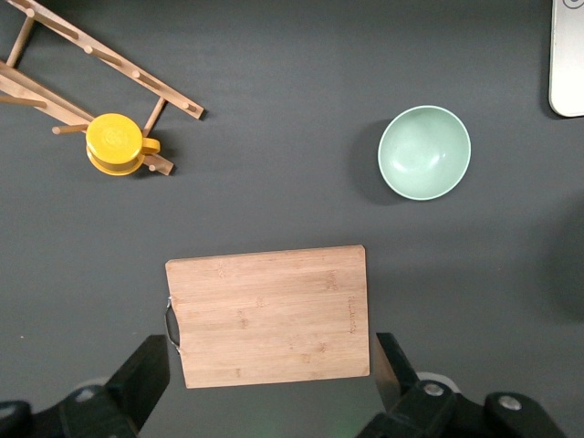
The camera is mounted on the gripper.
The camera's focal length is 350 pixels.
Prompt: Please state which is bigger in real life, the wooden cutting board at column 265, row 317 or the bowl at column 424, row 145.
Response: wooden cutting board

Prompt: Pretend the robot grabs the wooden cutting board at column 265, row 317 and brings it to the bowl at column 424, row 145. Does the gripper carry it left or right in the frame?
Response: right

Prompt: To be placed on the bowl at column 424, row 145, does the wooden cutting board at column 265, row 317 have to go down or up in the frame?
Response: up

